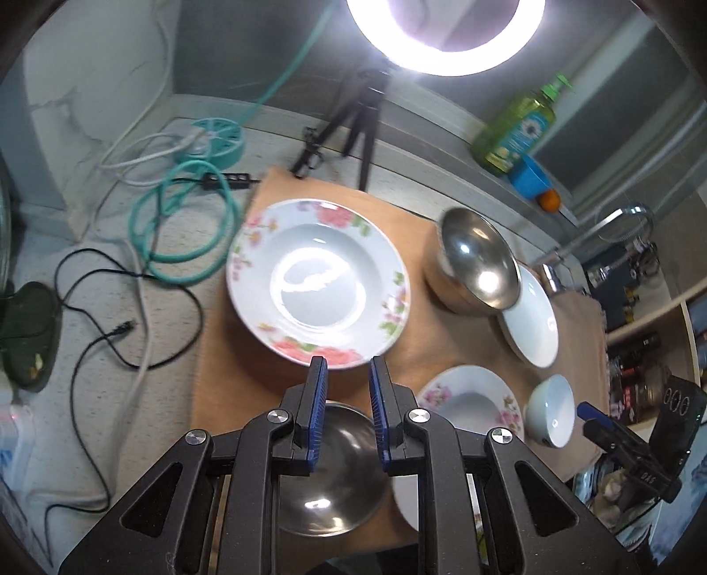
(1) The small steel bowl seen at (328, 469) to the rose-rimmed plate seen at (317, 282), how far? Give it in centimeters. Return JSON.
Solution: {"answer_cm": 17.9}
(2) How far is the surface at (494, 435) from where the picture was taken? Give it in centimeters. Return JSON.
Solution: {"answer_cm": 6.3}
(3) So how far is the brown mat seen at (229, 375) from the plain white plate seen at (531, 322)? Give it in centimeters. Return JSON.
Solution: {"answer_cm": 45.8}
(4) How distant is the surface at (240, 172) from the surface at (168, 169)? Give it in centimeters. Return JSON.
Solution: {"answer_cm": 11.4}
